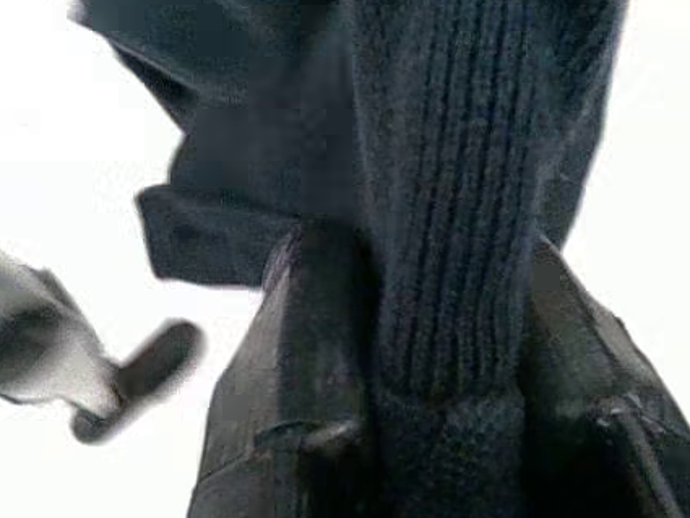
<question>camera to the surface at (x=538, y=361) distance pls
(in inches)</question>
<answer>2.4 in.</answer>
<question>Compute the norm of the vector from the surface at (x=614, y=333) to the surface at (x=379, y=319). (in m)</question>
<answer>0.024 m.</answer>
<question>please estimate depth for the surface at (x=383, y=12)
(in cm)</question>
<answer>6.2 cm.</answer>
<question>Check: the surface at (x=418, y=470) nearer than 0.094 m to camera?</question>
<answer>Yep.</answer>
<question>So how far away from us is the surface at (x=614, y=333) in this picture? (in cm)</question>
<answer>6.5 cm.</answer>
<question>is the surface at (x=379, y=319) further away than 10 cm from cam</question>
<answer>Nope.</answer>
